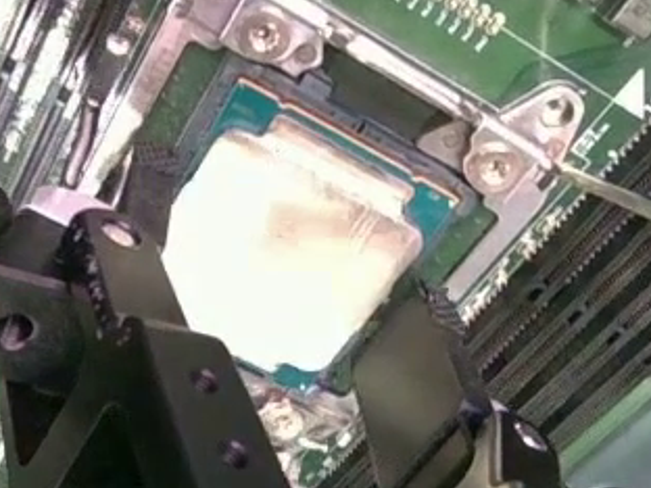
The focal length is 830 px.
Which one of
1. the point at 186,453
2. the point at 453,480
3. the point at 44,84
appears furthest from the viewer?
the point at 44,84

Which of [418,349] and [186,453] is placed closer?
[186,453]

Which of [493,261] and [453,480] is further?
[493,261]

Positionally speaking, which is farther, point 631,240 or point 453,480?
point 631,240

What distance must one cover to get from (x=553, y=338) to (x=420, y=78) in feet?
0.212

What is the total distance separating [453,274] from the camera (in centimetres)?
16.5

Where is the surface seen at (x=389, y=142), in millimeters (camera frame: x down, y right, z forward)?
(-17, 11, 147)

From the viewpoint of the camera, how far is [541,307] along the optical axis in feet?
0.557

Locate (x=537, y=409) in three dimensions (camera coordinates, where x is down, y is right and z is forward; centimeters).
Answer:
(3.6, 4.6, 18.4)

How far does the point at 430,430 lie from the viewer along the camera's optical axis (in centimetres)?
12.6

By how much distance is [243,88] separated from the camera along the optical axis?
0.140 metres

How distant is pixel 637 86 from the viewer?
0.149m

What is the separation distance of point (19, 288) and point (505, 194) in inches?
3.52

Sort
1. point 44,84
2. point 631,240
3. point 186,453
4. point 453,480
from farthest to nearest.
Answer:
point 631,240 > point 44,84 > point 453,480 > point 186,453

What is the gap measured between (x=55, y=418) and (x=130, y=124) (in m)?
0.061

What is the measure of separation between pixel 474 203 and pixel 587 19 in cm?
3.5

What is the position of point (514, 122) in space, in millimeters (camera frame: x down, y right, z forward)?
(-21, 32, 149)

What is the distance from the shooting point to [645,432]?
0.185 metres

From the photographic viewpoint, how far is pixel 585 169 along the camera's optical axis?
156 mm

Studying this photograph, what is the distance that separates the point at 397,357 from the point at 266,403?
4.0 cm

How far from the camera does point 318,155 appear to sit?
0.474 feet

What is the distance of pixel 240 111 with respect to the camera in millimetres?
141
